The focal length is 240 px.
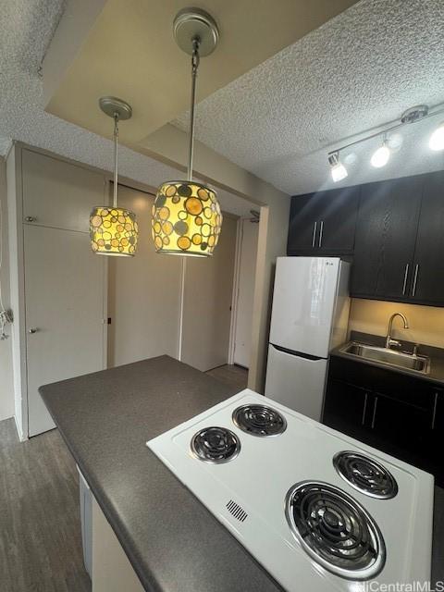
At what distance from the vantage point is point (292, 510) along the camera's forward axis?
2.12ft

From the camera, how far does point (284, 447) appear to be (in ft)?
2.94

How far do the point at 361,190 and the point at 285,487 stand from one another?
2.33 metres

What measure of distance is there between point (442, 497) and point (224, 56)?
1522mm

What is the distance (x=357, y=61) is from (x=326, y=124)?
41 cm

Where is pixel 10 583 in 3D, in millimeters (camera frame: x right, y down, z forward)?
(-973, 1323, 1111)

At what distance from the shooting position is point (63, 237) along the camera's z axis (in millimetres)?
1981

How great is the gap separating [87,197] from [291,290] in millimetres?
2000

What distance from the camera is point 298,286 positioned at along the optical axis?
7.34 feet

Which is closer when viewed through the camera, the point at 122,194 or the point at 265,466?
the point at 265,466

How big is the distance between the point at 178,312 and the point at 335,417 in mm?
2007

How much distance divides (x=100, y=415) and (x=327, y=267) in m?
1.91

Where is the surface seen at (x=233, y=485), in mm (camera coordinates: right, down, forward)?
(34, 561, 716)

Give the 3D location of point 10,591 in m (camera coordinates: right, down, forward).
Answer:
(-0.95, 1.33, 1.08)

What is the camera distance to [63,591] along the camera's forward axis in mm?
1098

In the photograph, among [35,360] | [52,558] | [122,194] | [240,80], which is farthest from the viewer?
[122,194]

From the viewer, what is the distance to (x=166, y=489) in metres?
0.71

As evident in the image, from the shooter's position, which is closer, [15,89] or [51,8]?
[51,8]

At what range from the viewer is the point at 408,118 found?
1.17 m

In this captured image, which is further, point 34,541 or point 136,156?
point 136,156

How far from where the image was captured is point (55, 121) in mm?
1438

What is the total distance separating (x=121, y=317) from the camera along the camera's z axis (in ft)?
8.21

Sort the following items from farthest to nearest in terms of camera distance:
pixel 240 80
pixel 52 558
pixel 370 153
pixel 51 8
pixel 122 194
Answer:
pixel 122 194
pixel 370 153
pixel 52 558
pixel 240 80
pixel 51 8
